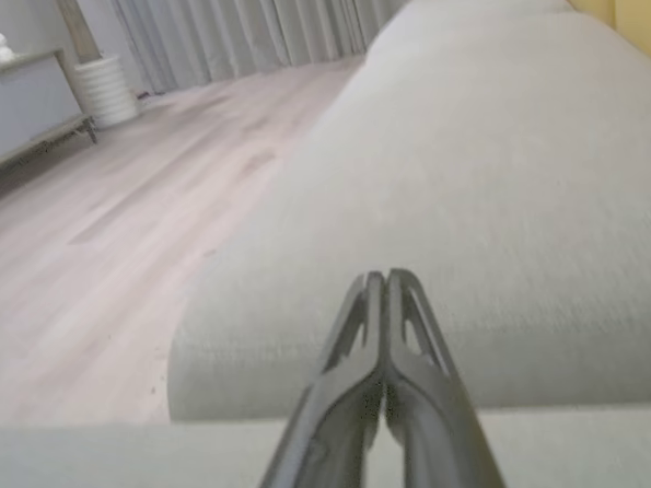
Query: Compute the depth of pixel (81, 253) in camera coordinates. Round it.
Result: 5 feet
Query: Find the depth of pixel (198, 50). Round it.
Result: 12 feet
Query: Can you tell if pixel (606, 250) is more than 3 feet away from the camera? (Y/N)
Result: N
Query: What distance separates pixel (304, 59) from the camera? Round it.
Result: 12 feet
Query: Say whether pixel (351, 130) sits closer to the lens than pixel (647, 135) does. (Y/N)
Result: N
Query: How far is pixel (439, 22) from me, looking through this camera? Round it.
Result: 4 feet
